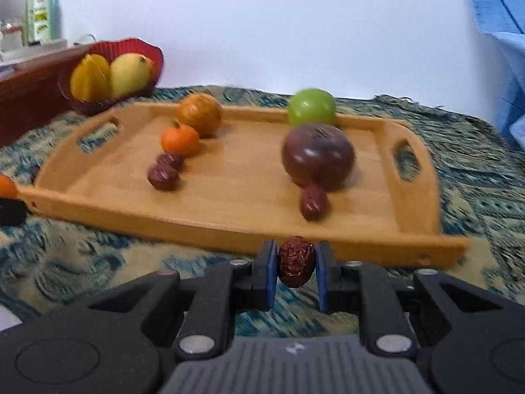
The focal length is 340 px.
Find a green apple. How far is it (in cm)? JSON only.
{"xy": [312, 104], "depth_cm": 37.0}
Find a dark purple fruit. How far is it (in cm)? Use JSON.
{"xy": [317, 153], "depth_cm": 27.6}
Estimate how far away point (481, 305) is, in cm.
7.0
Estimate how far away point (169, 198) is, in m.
0.270
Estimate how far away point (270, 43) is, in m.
0.722
